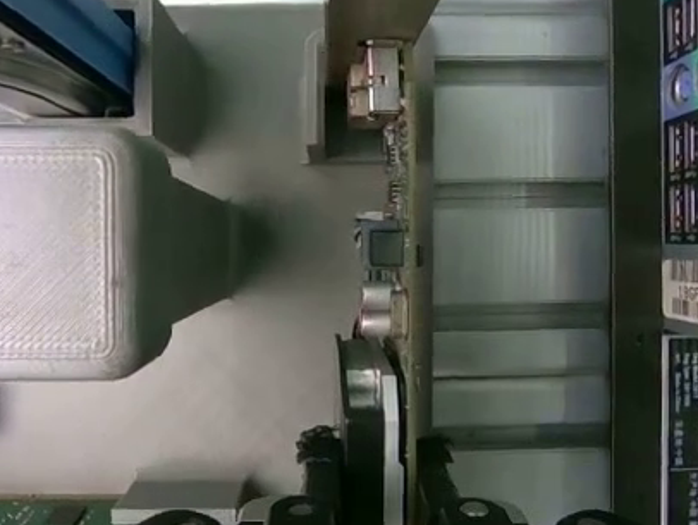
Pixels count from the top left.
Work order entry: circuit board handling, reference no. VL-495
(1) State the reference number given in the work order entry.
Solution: VL-495
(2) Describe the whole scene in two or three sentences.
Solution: A green circuit board is seen edge-on, standing upright over a grey surface, with black gripper parts at the bottom of the view. To the left is a rounded light grey object with a textured top, and above it something blue sits in a grey holder. On the right are a ribbed pale grey panel, a dark vertical strip and part of some labelled items.
(3) Straight-line distance, the point seen at (391, 265) to the point seen at (30, 255)? Tell me briefly.
Solution: approx 89 millimeters
(4) How far off is the point seen at (30, 255) from whoever took this picture? Tell me briefly.
Solution: Maybe 73 millimeters.
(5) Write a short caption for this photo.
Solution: Circuit board held above a grey surface
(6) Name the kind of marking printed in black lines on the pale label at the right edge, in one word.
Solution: Barcode
